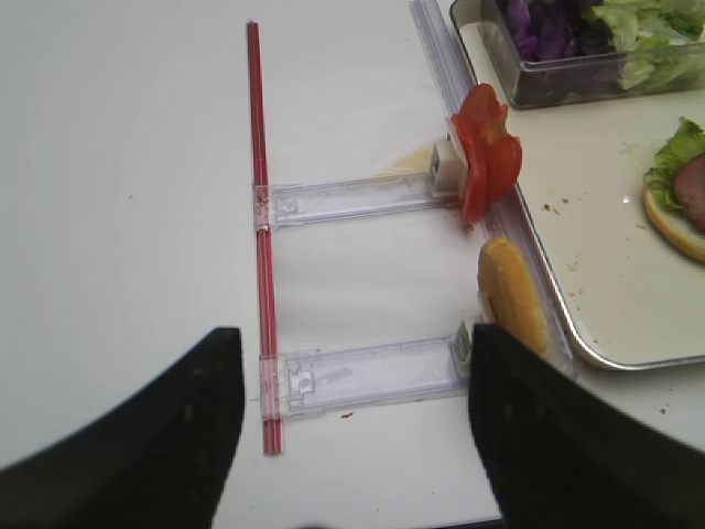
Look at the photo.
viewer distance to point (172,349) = 0.35 meters
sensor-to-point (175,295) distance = 0.37 meters
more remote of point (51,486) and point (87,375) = point (87,375)
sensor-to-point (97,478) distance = 0.06 meters
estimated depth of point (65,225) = 0.40 meters
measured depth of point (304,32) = 0.52 meters
